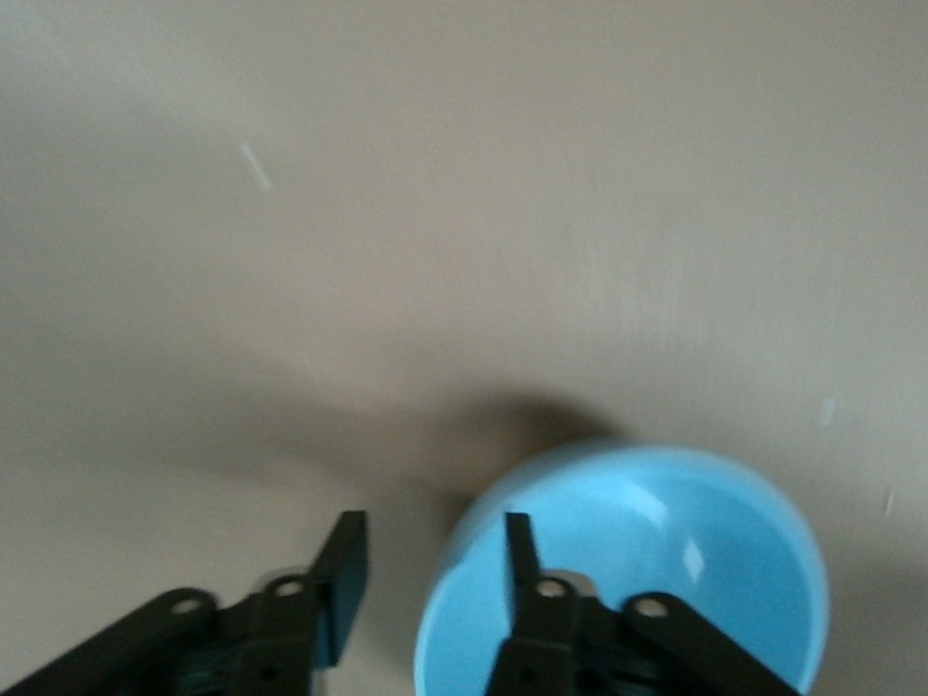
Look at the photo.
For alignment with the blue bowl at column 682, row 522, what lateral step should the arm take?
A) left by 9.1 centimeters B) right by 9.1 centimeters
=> B
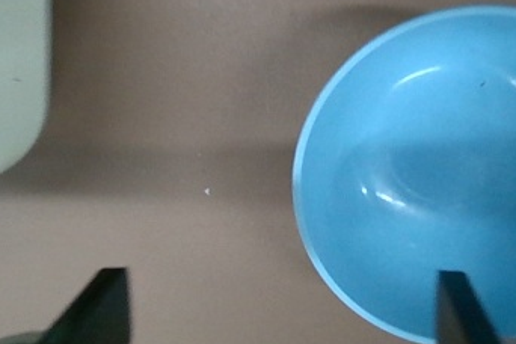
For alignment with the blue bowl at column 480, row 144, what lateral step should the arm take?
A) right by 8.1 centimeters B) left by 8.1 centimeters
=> A
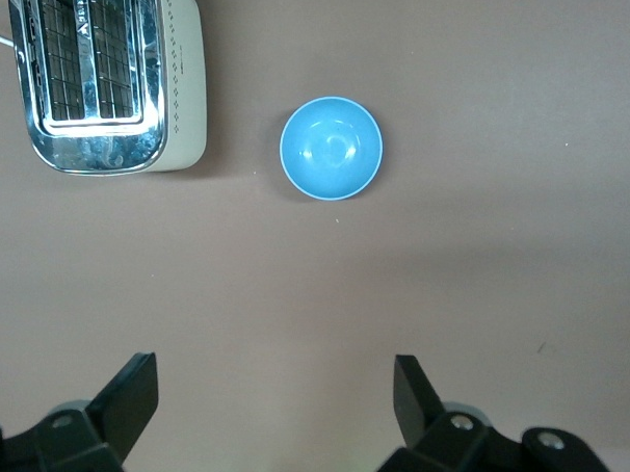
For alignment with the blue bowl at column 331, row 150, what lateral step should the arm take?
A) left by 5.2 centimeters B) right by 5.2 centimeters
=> B
